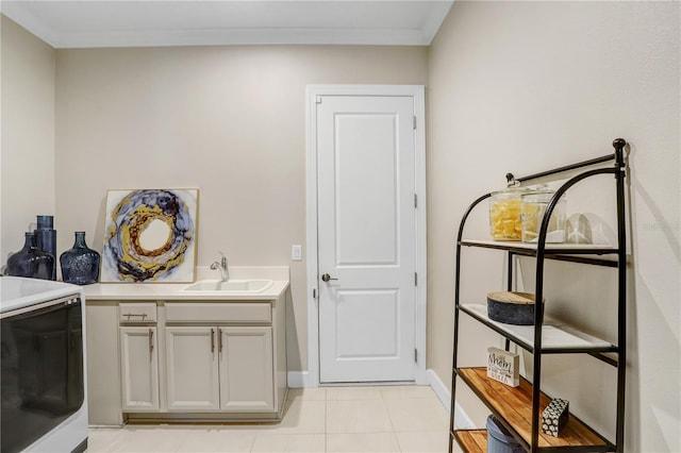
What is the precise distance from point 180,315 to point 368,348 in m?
1.43

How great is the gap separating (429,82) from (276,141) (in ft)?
4.32

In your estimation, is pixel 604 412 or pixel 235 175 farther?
pixel 235 175

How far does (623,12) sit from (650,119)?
346 millimetres

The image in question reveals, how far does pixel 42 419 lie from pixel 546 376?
232 centimetres

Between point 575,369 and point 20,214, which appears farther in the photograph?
point 20,214

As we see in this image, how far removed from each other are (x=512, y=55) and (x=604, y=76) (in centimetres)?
61

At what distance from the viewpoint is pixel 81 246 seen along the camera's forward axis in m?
2.62

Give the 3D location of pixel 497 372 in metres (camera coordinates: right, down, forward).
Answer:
(0.65, 0.61, 1.45)

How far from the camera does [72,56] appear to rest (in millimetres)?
2777

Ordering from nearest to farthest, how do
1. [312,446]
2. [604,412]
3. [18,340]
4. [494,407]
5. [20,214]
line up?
[604,412]
[494,407]
[18,340]
[312,446]
[20,214]

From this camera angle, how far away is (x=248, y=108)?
2.77 meters

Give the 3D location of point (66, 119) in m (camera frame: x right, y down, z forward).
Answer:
(-2.20, -0.86, 2.78)

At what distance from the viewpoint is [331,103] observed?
109 inches

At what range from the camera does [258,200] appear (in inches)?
109

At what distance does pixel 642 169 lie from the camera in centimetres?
95

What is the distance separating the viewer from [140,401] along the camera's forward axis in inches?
88.5

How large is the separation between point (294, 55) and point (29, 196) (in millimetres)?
2242

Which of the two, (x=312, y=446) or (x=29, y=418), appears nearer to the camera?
(x=29, y=418)

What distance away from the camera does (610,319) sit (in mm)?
1049

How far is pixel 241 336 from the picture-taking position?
2.22 metres

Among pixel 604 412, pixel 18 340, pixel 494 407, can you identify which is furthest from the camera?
pixel 18 340

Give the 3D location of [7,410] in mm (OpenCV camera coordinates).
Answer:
(-1486, 825, 1552)
